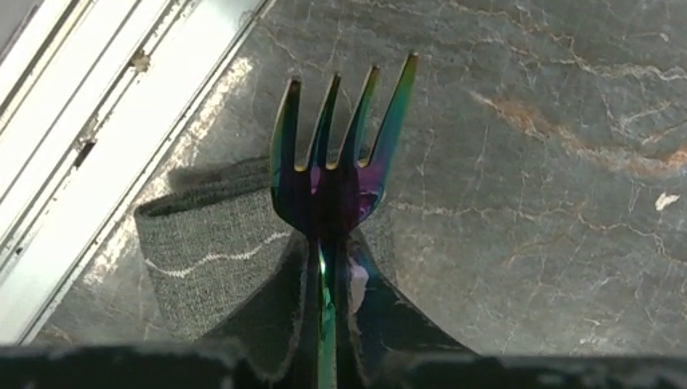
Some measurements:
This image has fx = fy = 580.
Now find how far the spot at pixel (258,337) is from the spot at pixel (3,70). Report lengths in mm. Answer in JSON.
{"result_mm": 190}
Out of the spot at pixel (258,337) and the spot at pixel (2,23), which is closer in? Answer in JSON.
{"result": "spot at pixel (258,337)"}
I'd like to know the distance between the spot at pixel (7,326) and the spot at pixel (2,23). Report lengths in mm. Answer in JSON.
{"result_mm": 124}
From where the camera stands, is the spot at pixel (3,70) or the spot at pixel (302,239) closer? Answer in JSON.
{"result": "spot at pixel (302,239)"}
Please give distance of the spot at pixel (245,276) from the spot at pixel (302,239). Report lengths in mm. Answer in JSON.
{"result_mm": 76}
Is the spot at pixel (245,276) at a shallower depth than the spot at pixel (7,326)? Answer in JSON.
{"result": true}
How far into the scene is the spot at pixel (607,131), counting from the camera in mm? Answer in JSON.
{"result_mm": 241}
